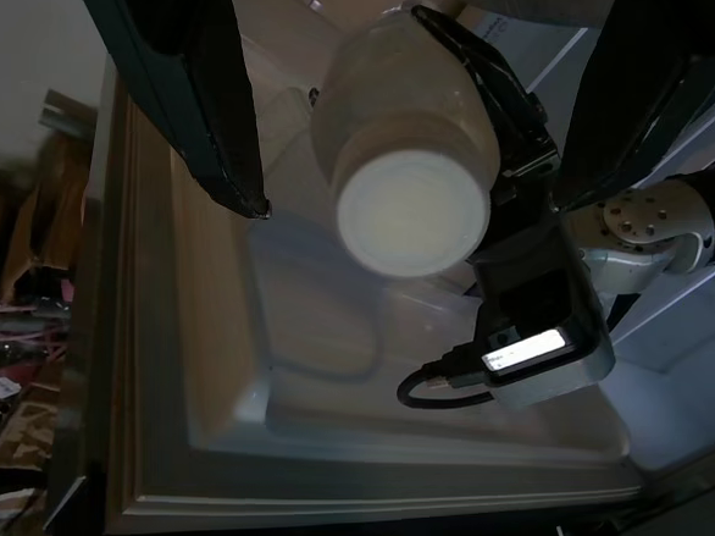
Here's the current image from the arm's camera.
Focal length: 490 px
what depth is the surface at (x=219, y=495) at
20.4 centimeters
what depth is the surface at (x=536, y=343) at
17.0 centimeters
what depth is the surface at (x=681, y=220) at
27.4 centimeters
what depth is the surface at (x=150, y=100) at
7.3 centimeters
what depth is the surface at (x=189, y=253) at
27.8 centimeters
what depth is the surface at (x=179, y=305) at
26.0 centimeters
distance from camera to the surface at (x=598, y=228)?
28.2 centimeters
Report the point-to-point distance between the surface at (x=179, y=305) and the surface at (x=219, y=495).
10.2 centimeters
